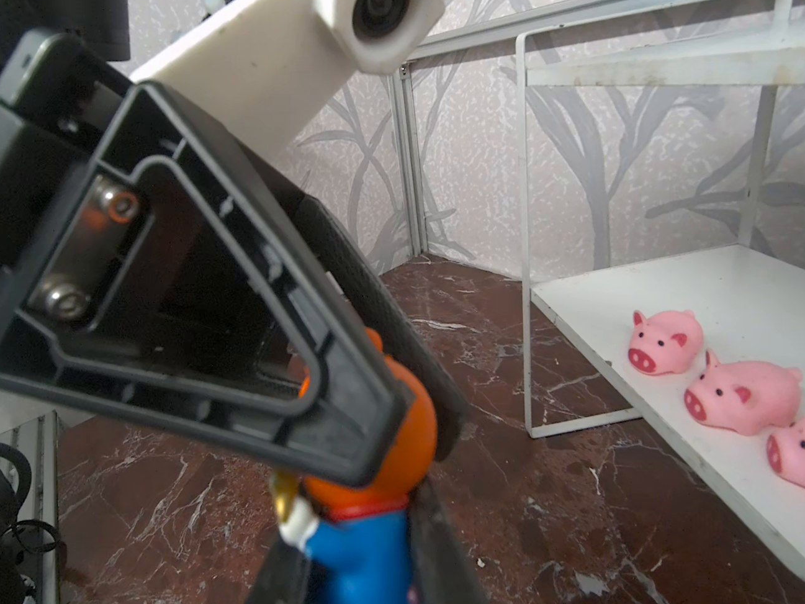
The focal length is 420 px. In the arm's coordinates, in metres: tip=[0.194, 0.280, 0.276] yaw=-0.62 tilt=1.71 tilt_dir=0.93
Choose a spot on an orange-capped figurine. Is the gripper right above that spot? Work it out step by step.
Orange-capped figurine: at (359, 560)
Spot straight below the gripper: (353, 491)
Error right in the picture ≈ 0.003 m
Error up in the picture ≈ -0.023 m
Picture right, in the arm's axes = (cos(yaw), sin(yaw)) = (cos(-0.62), sin(-0.62)) = (0.814, -0.581)
Picture up, in the arm's axes = (-sin(yaw), cos(yaw)) = (0.581, 0.814)
Move = error right * picture right + error up * picture up = 0.003 * (0.814, -0.581) + (-0.023) * (0.581, 0.814) = (-0.011, -0.020) m
Target = tip + move = (0.194, 0.280) + (-0.011, -0.020) = (0.183, 0.260) m
Length of the move = sqrt((-0.011)^2 + (-0.020)^2) = 0.023 m
Lined up (within 0.02 m)? 0.023 >= 0.02, so no
